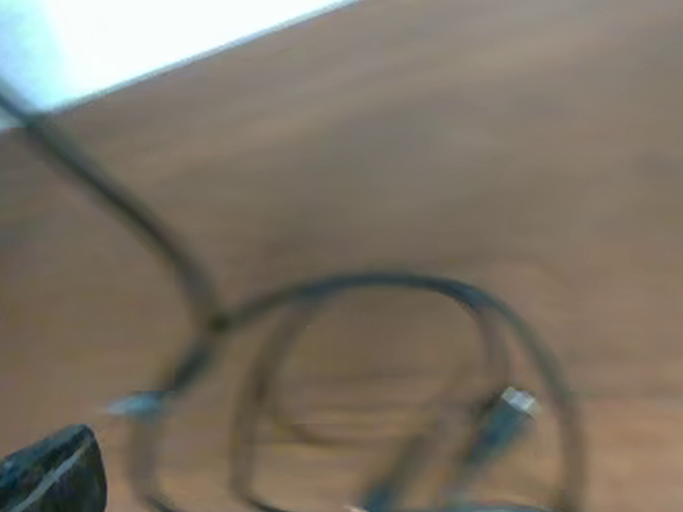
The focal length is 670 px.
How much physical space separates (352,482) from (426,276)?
0.14m

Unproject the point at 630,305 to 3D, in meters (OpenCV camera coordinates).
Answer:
(0.172, 0.030, 0.380)

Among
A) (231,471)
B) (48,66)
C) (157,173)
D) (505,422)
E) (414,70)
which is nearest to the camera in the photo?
(505,422)

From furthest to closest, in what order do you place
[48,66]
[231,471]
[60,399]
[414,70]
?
[48,66], [60,399], [414,70], [231,471]

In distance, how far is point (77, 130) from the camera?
0.79 m

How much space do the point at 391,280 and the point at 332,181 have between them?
4.47 inches

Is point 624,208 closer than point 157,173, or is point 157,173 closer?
point 624,208

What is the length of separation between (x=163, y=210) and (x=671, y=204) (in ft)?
1.47

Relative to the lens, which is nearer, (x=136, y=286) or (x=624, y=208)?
(x=624, y=208)

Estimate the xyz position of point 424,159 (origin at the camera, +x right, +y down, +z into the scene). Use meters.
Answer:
(0.065, -0.074, 0.508)

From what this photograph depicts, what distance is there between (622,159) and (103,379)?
453 millimetres

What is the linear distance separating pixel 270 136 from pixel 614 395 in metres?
0.38

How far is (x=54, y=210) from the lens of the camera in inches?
29.32

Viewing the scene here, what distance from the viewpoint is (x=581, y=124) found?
44.5 cm

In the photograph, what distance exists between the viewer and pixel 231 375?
52.4 cm

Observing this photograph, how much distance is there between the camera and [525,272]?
42.5 centimetres

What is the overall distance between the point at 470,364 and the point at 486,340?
1.9 cm

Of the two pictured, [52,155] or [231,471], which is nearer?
[231,471]

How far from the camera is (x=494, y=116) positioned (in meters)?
0.49

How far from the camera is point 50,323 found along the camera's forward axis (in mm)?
669

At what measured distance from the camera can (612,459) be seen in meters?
0.35

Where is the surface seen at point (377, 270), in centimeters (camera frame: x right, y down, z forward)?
(2.8, 1.0, 49.0)

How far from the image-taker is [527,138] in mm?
464
